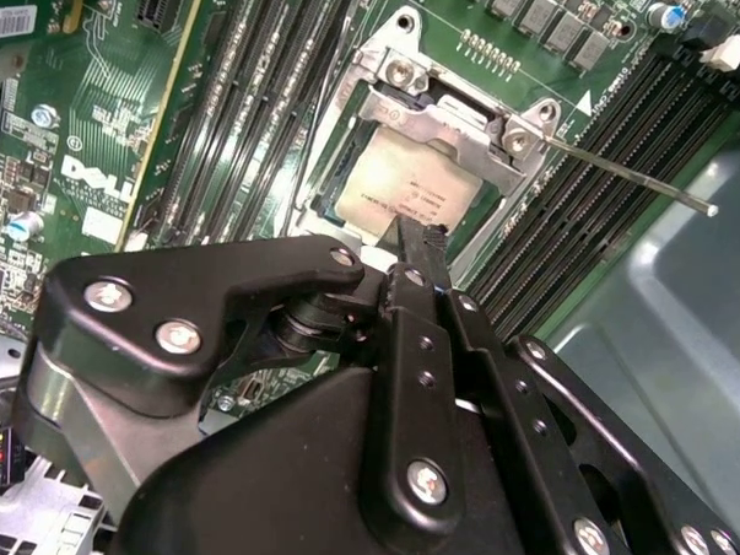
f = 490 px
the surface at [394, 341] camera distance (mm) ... 90
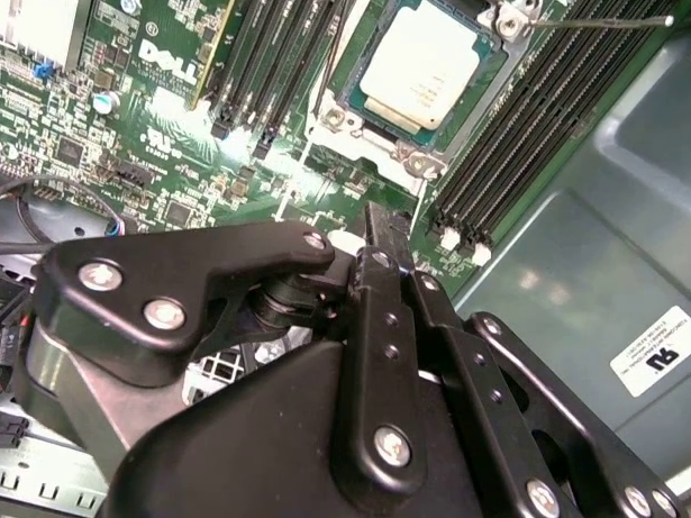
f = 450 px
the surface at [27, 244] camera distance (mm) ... 223
